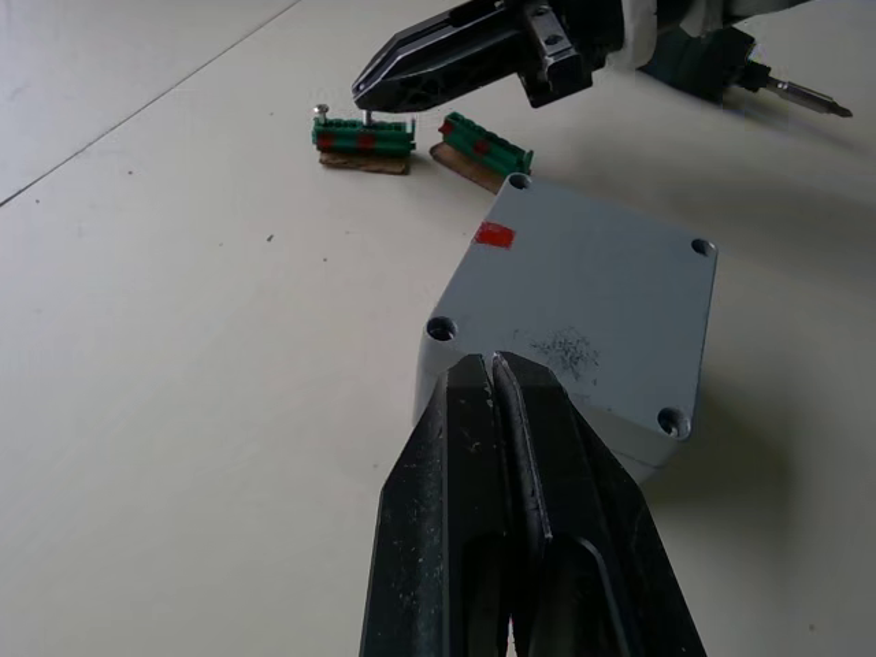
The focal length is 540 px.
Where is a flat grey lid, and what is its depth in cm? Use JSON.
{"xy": [590, 310], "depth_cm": 15.5}
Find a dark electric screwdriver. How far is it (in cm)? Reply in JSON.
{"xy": [713, 66], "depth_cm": 31.5}
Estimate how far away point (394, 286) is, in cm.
22.6
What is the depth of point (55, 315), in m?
0.200
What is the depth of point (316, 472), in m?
0.177
